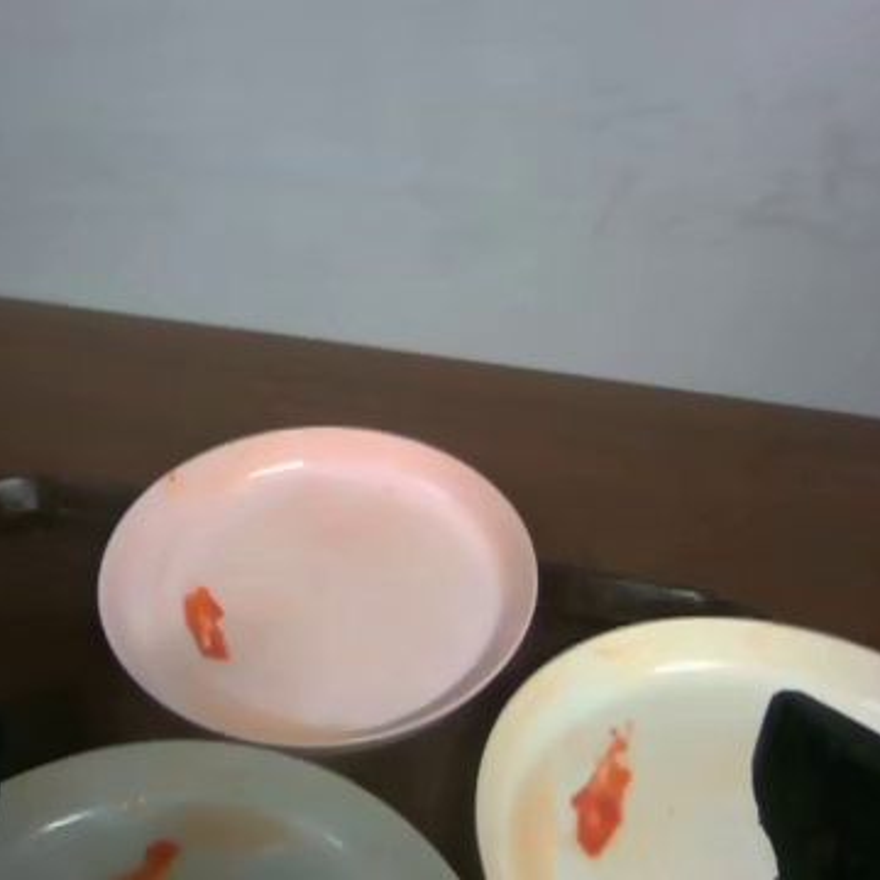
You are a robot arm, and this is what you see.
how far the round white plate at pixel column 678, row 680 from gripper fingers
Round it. 10 in away.
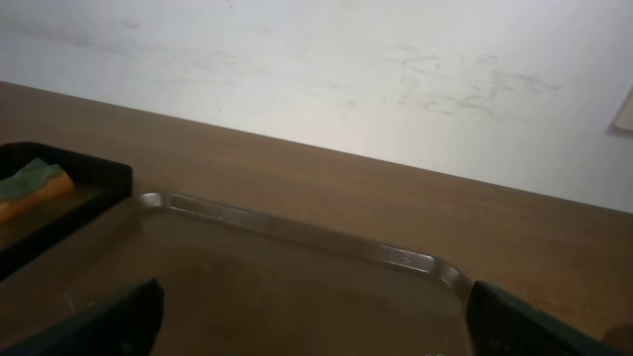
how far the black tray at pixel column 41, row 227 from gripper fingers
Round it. 13 in away.
